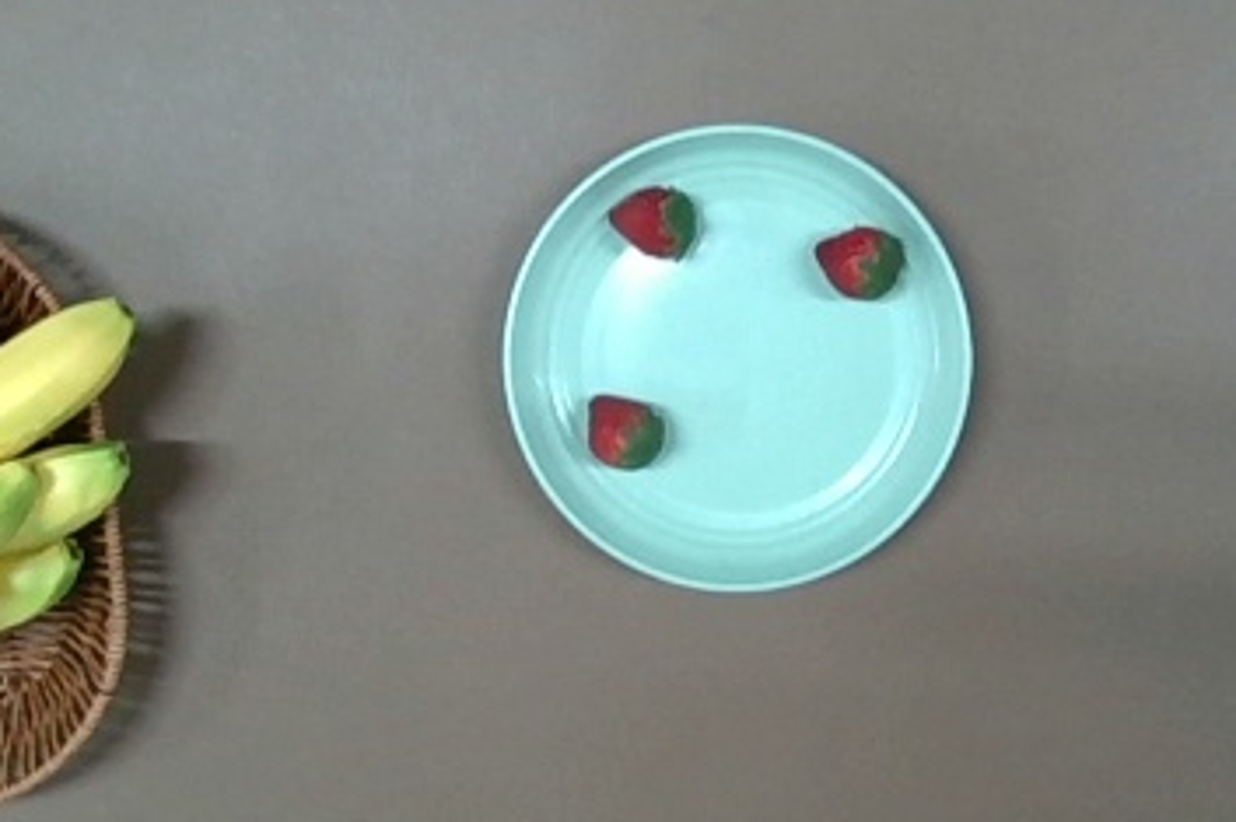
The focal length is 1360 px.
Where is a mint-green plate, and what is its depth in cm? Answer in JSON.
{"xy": [814, 404], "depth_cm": 59.9}
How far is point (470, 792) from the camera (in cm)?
63.4
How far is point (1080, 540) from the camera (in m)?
0.61
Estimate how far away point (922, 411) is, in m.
0.59
